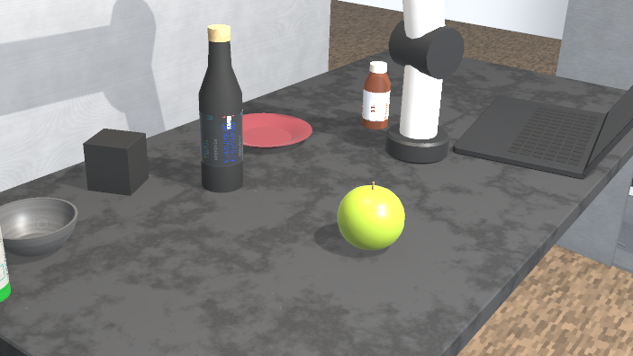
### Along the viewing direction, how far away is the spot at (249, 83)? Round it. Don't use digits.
six feet

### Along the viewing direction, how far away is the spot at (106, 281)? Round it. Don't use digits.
three feet

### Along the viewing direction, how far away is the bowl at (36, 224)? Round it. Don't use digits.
three feet

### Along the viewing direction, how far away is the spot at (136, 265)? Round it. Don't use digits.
three feet

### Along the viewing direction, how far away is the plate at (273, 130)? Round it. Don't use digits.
four feet

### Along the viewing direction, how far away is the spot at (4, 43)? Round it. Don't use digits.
four feet

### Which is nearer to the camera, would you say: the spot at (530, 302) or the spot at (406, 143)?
the spot at (406, 143)

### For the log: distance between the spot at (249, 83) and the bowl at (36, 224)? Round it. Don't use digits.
three feet

